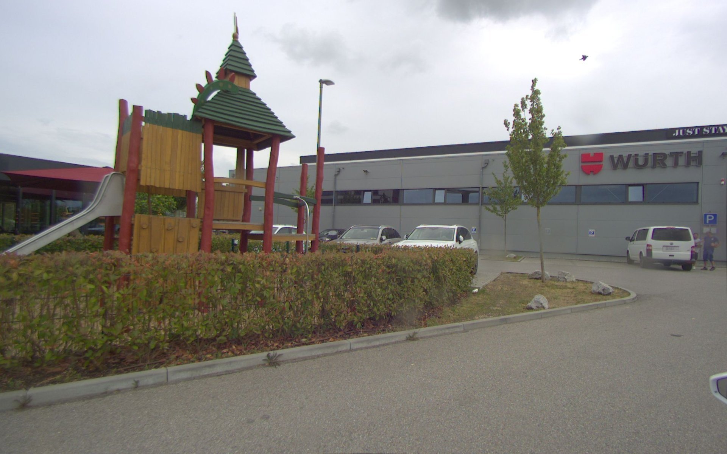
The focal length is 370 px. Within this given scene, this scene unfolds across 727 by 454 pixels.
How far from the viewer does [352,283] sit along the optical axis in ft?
16.7

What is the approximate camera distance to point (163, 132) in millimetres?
6303

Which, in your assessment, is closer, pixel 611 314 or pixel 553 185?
pixel 611 314

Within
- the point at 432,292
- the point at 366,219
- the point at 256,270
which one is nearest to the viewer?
the point at 256,270

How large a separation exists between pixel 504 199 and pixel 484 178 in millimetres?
4872

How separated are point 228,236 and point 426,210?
17848 millimetres

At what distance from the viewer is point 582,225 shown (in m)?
23.5

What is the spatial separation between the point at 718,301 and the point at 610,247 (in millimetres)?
15960

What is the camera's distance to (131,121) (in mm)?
5984

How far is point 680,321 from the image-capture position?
21.1 ft

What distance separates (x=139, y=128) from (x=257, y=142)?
7.64ft

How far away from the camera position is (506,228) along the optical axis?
1002 inches

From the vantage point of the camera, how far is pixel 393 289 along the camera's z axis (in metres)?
5.46

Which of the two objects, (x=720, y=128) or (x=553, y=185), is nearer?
(x=553, y=185)

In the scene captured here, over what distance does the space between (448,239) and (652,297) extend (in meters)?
5.02

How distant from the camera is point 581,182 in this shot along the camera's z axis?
77.6 feet

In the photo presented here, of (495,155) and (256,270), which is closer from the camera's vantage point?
(256,270)

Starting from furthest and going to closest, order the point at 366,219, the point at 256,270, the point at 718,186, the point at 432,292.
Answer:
the point at 366,219 > the point at 718,186 > the point at 432,292 > the point at 256,270

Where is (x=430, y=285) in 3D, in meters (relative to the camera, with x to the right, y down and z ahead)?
(1.10, 0.92, 6.40)

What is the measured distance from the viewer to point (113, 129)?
22.9 feet

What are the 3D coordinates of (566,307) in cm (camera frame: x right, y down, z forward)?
(391, 145, 730)

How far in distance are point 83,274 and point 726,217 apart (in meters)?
28.2

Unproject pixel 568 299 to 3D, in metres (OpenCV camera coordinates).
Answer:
(4.50, 1.48, 8.27)
